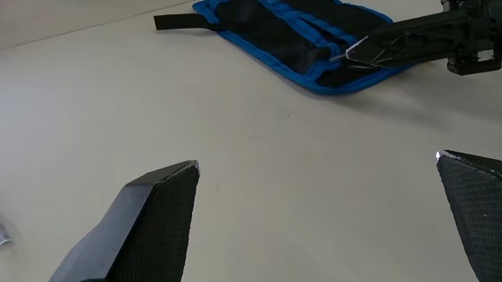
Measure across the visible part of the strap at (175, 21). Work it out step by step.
True size ≈ 4.9 cm
Edges: (154, 21), (208, 22)
Apparent size = √((208 - 154)² + (22 - 21)²) = 54 px
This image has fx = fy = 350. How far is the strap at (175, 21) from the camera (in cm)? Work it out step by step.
Distance = focal length · true size / apparent size = 350 · 4.9 / 54 = 31.8 cm
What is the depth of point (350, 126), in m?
0.243
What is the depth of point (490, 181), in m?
0.076
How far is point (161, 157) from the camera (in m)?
0.201
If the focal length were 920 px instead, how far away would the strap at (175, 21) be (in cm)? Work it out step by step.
Distance = focal length · true size / apparent size = 920 · 4.9 / 54 = 83.5 cm
